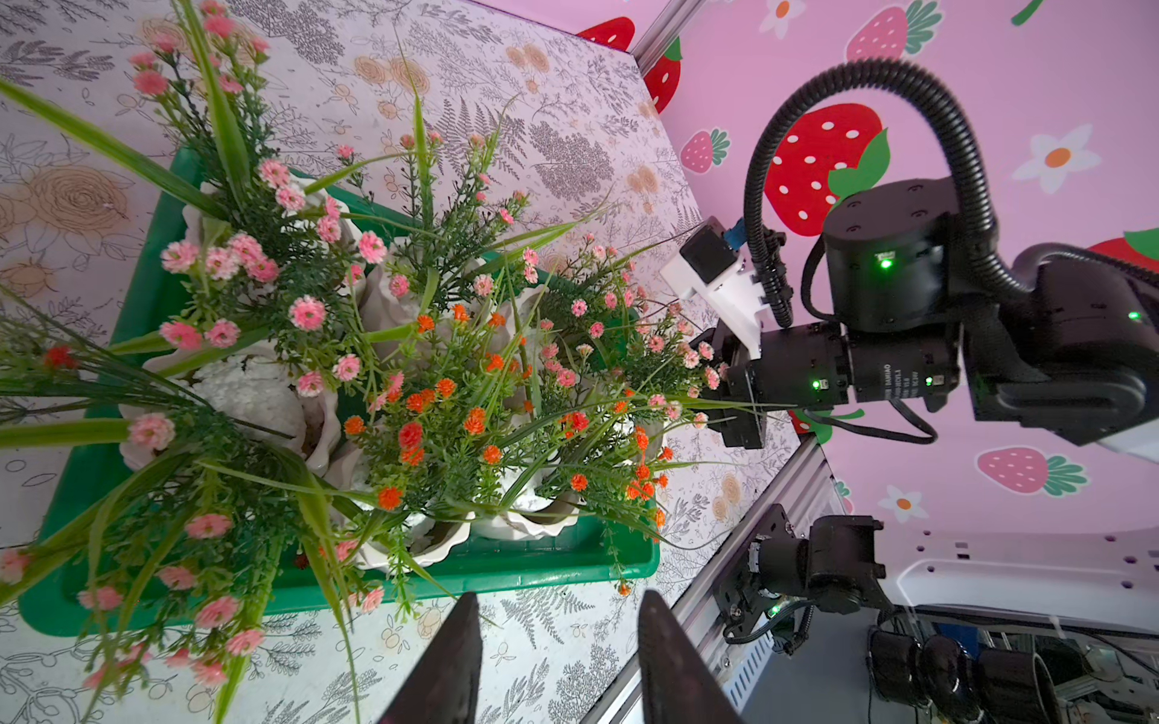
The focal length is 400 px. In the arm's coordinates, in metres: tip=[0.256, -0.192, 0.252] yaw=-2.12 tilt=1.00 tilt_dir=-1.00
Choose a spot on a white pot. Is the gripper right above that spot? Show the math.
White pot: pixel (316, 438)
Where the gripper would land: (370, 574)
Gap right in the picture ≈ -0.050 m
Gap up in the picture ≈ 0.069 m
Picture right, in the arm's axes = (cos(yaw), sin(yaw)) = (cos(-2.12), sin(-2.12)) = (-0.522, -0.853)
Picture up, in the arm's axes = (-sin(yaw), cos(yaw)) = (0.853, -0.522)
Move = gap right × picture right + gap up × picture up = -0.050 × (-0.522, -0.853) + 0.069 × (0.853, -0.522) = (0.085, 0.007) m
Goal = tip + move = (0.256, -0.192) + (0.085, 0.007) = (0.341, -0.185) m
Length of the move = √(0.085² + 0.007²) = 0.085 m
Lined up (within 0.02 m)? 0.085 ≥ 0.02, so no
